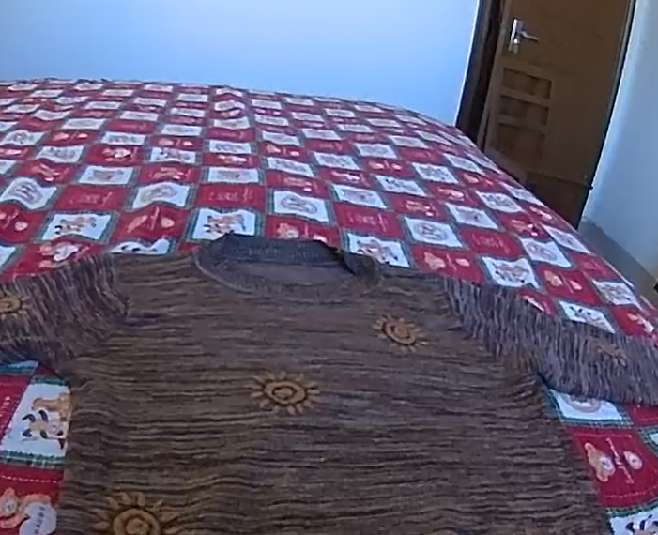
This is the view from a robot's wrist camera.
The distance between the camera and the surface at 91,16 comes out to 217.9 cm.
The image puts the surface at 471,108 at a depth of 261.6 cm.
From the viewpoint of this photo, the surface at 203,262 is 58.1 cm away.
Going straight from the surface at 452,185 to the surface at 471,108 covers 174.2 cm.
